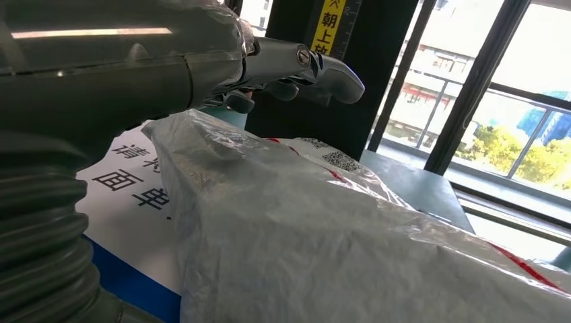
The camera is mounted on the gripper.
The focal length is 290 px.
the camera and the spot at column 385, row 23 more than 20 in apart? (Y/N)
N
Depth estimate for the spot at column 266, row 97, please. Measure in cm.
It's roughly 33.1 cm from the lens.
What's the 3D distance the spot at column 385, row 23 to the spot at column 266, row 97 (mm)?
Best guess: 144 mm.
